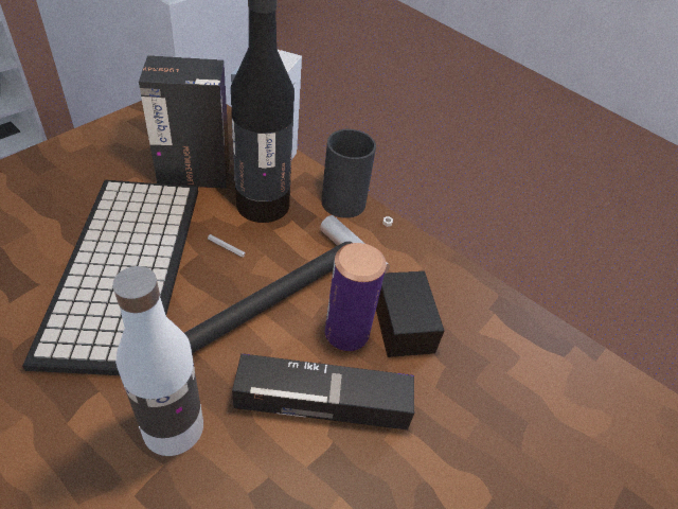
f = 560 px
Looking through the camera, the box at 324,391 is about 57.0 cm away.
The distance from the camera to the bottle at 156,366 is 44.2 cm.
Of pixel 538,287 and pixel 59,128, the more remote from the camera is pixel 59,128.
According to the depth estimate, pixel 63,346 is 60.0 cm from the camera.
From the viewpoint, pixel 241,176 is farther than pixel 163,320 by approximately 30.1 cm.
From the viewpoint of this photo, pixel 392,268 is 74.5 cm away.
